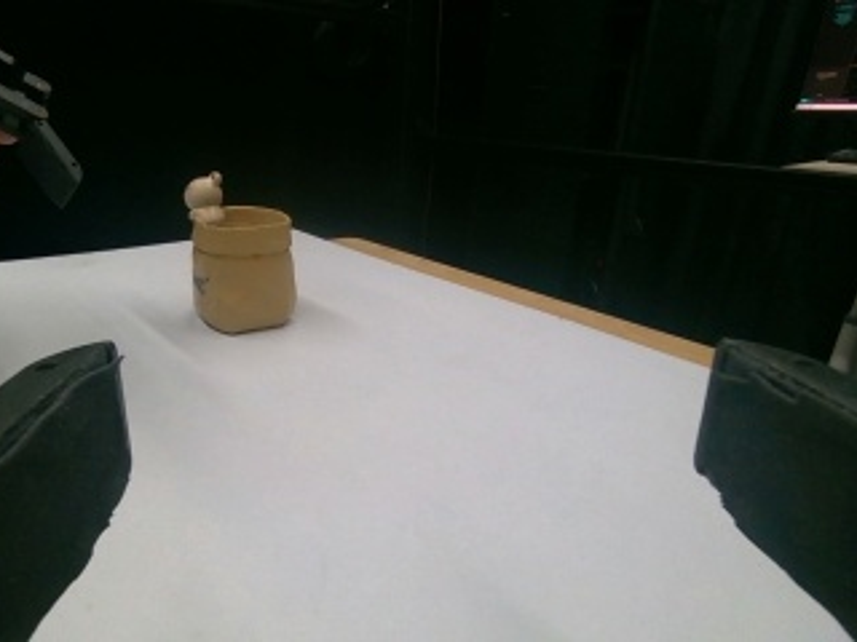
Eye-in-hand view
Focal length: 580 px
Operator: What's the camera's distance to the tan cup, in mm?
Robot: 388 millimeters
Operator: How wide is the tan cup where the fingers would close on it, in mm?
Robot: 69 millimeters
